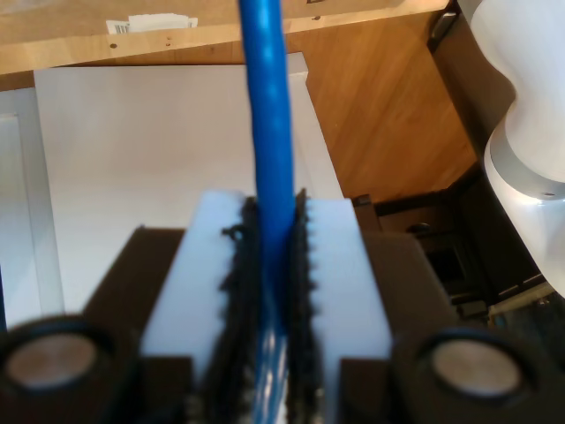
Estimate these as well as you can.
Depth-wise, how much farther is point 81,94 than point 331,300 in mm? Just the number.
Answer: 1877
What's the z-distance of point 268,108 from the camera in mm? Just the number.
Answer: 97
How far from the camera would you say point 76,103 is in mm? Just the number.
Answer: 1933
